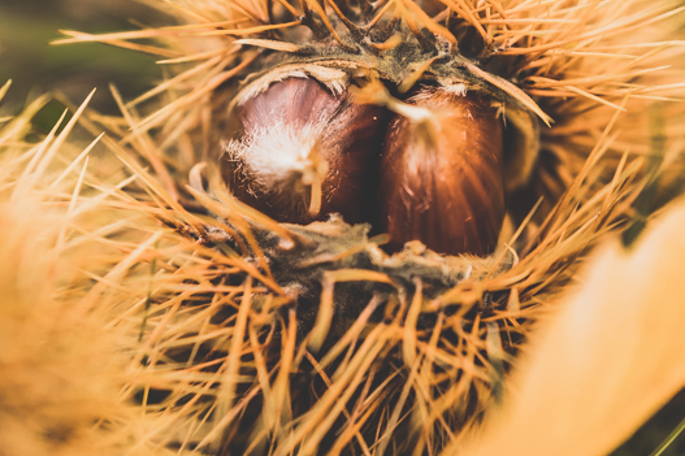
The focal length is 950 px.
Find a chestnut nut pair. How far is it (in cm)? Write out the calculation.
Pixel: (371, 161)
Opposite edges: (228, 137), (503, 185)
Size in the image = sqrt((503 - 228)**2 + (185 - 137)**2) = 279 px
True size ~ 3.5 cm
Distance from the camera = focal length * true size / size in the image = 950 * 3.5 / 279 = 11.9 cm
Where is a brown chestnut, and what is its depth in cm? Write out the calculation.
Pixel: (443, 173)
Opposite edges: (443, 88), (445, 255)
Size in the image = sqrt((445 - 443)**2 + (255 - 88)**2) = 167 px
True size ~ 2.1 cm
Distance from the camera = focal length * true size / size in the image = 950 * 2.1 / 167 = 11.9 cm
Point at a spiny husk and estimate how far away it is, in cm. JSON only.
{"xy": [390, 17], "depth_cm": 12.9}
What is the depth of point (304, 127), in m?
0.120
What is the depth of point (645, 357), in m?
0.095
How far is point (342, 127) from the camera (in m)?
0.120
